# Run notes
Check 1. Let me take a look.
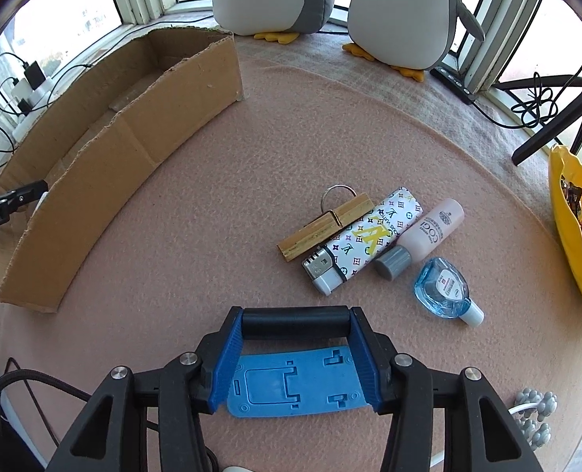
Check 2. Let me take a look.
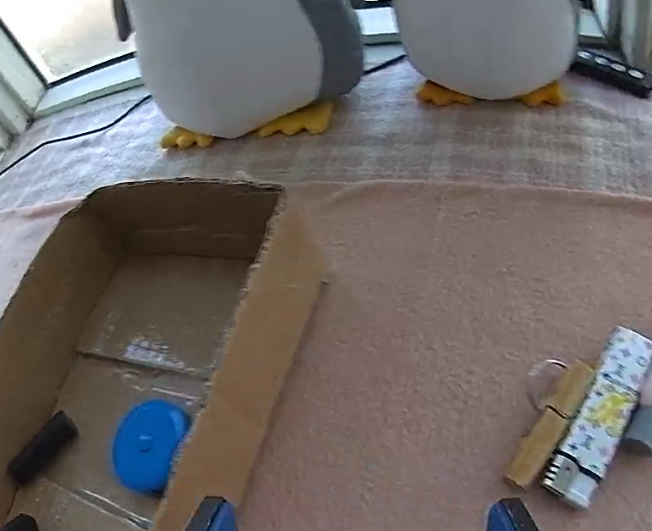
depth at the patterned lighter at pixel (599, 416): 18.7 centimeters
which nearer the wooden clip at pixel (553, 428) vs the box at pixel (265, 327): The wooden clip
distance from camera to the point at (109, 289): 33.5 centimeters
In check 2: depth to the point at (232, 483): 21.1 centimeters
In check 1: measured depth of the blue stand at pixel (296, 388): 10.7 centimeters
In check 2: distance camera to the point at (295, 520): 21.2 centimeters
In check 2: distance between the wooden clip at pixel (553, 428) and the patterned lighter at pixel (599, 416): 2.1 centimeters
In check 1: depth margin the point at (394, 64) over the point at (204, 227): 6.6 centimeters
